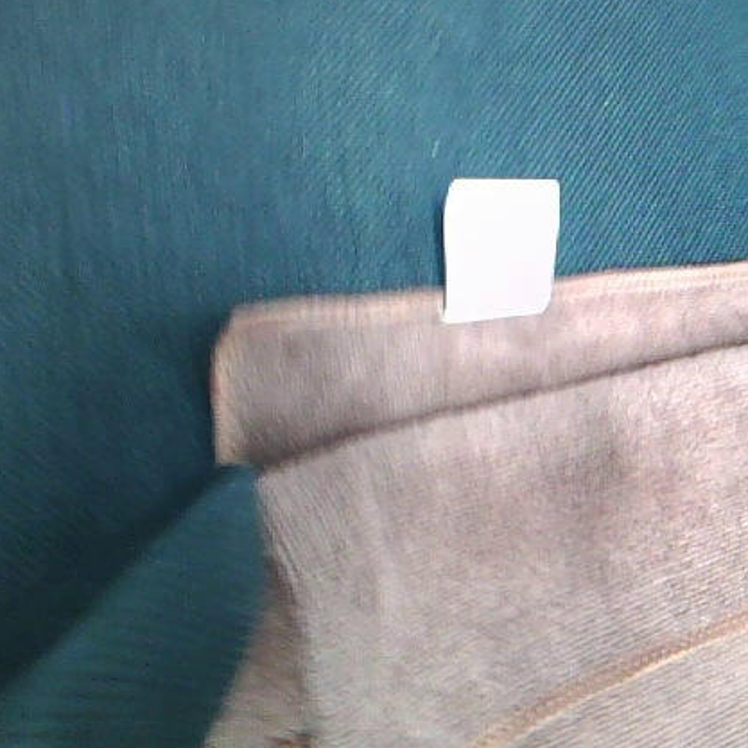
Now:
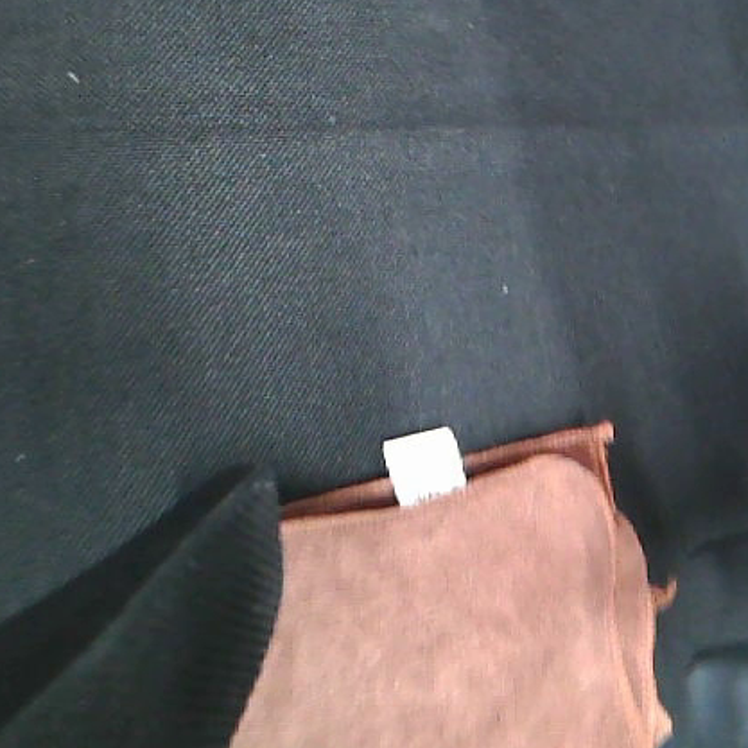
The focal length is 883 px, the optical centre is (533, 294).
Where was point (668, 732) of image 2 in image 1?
out of view
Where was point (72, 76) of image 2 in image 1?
out of view
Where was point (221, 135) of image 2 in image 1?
out of view
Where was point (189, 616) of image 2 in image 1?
on the gripper
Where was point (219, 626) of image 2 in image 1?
on the gripper
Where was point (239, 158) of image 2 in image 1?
out of view
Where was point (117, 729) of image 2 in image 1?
on the gripper
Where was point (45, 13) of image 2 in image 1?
out of view
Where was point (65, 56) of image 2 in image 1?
out of view
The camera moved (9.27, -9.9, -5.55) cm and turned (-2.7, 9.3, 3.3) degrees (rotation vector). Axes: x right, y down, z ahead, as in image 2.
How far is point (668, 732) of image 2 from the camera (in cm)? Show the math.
Same point in image 1: out of view, so can't triangulate
Depth by eye ≈ 36.5 cm
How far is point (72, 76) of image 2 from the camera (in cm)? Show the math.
Same point in image 1: out of view, so can't triangulate
Depth by eye ≈ 29.5 cm
